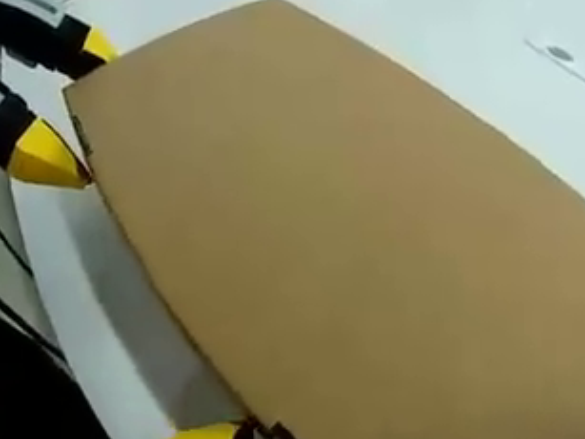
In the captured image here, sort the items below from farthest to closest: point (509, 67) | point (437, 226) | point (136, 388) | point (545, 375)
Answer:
point (509, 67) > point (136, 388) > point (437, 226) > point (545, 375)

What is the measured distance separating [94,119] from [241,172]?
94mm

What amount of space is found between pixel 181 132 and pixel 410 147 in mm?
97

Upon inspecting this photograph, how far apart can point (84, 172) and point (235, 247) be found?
0.11 metres

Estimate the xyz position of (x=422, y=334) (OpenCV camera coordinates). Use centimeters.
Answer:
(3.6, 3.3, 10.5)

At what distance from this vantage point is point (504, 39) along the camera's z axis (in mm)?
423

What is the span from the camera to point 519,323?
10.4 cm

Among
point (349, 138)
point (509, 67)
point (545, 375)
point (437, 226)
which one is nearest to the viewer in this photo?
point (545, 375)

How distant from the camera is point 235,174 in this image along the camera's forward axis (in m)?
0.15

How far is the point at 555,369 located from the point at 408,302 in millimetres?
50

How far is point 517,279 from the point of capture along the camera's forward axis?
0.11 metres

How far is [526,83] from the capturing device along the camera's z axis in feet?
1.18

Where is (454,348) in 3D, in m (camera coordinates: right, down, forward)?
(0.044, 0.036, 0.102)

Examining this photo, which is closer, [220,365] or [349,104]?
[220,365]

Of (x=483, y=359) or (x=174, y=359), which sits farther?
(x=174, y=359)

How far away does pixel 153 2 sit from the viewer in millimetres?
486

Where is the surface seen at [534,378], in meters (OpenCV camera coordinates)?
(0.067, 0.046, 0.093)

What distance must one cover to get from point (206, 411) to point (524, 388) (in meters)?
0.15

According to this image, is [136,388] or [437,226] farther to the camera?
[136,388]

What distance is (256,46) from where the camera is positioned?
20.6 centimetres

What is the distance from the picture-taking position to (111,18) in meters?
0.47

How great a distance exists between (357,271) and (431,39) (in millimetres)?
383

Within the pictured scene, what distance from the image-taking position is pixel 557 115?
1.074ft
